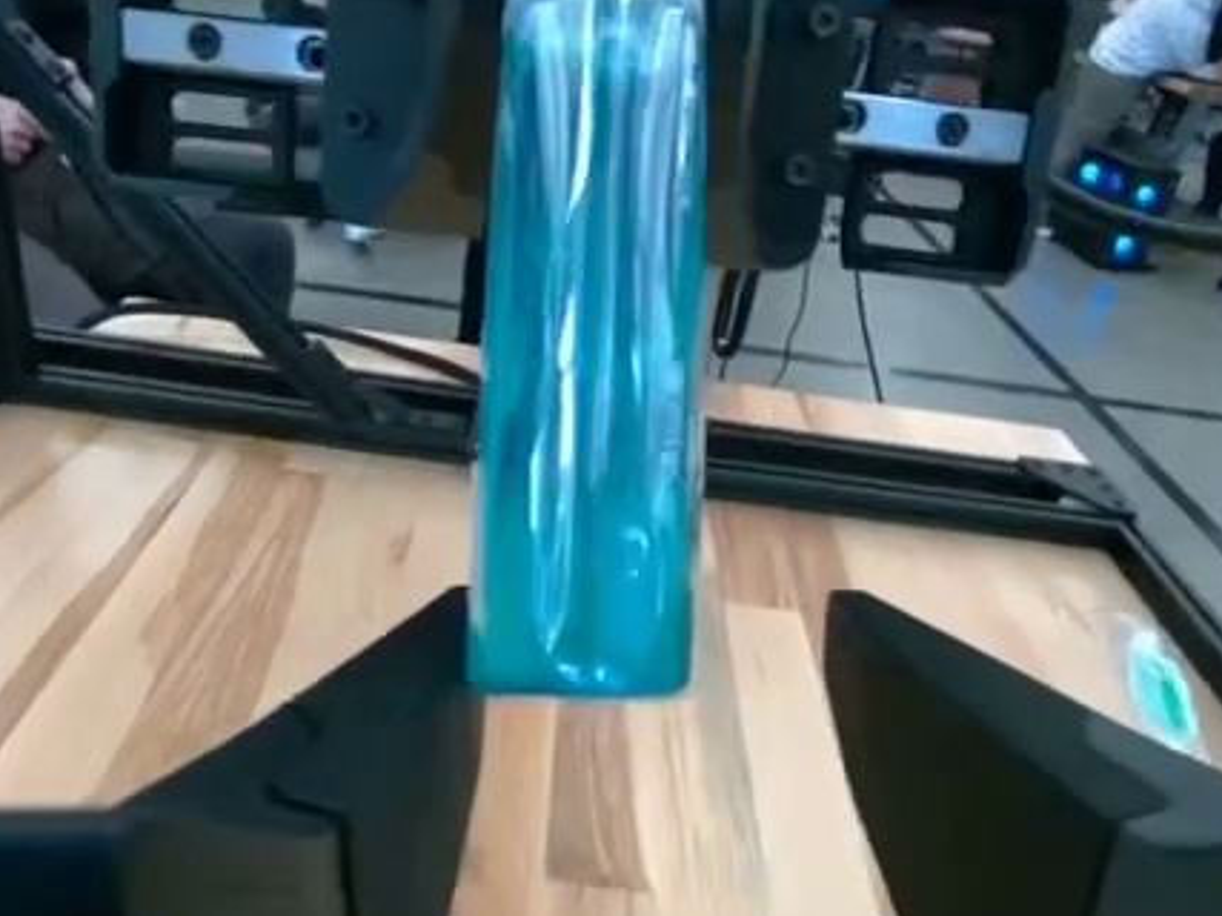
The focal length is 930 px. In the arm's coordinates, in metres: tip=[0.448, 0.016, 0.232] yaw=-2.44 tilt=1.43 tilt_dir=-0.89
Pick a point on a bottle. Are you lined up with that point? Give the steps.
Bottle: pixel (590, 393)
Going straight down, the gripper lands at: (659, 623)
Offset right in the picture ≈ -0.014 m
Offset up in the picture ≈ -0.013 m (measured parallel to the ground, though from here the point appears above the landing spot)
Picture right, in the arm's axes = (cos(yaw), sin(yaw)) = (cos(-2.44), sin(-2.44)) = (-0.764, -0.645)
Picture up, in the arm's axes = (-sin(yaw), cos(yaw)) = (0.645, -0.764)
Move = offset right × picture right + offset up × picture up = -0.014 × (-0.764, -0.645) + (-0.013) × (0.645, -0.764) = (0.002, 0.019) m
New position = tip + move = (0.448, 0.016) + (0.002, 0.019) = (0.450, 0.035) m
Length of the move = √(0.002² + 0.019²) = 0.019 m
Lined up (within 0.02 m)? 0.019 < 0.02, so yes
